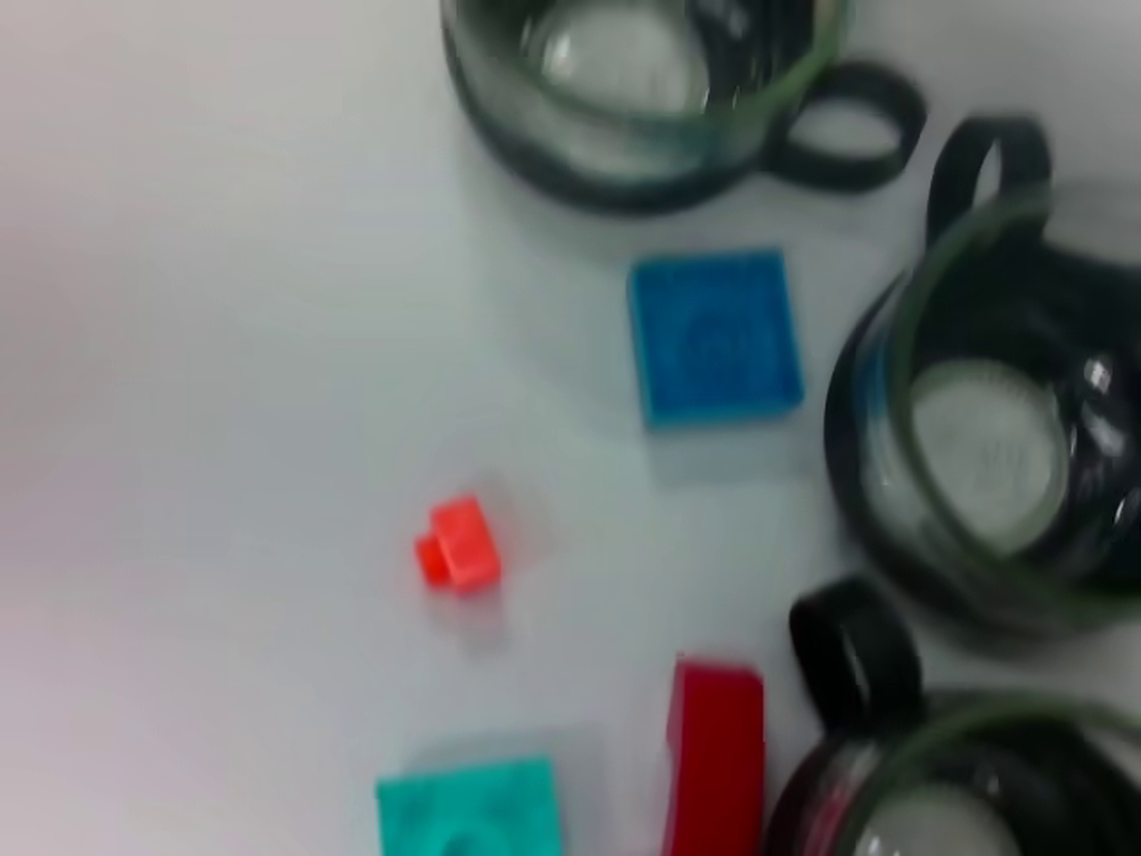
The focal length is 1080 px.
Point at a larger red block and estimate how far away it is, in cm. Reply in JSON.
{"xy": [715, 735], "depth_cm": 20.8}
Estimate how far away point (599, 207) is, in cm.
23.2
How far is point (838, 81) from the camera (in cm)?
24.8
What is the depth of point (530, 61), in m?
0.24
